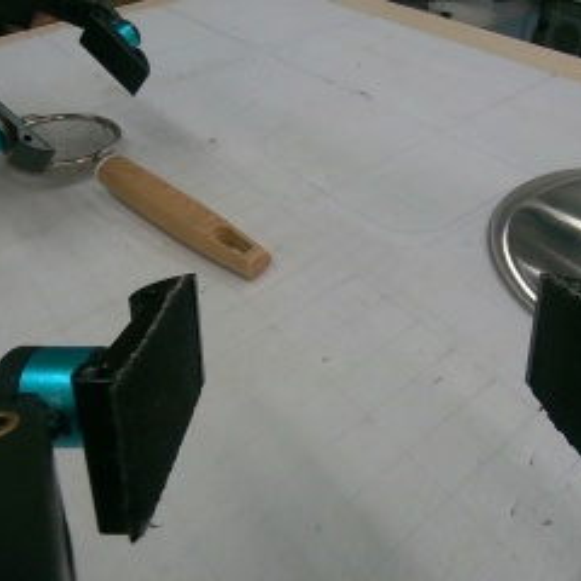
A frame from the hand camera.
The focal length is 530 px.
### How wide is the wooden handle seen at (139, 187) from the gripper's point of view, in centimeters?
Approximately 2 centimeters.

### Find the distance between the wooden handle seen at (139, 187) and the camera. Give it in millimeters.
The camera is 273 millimeters from the wooden handle seen at (139, 187).

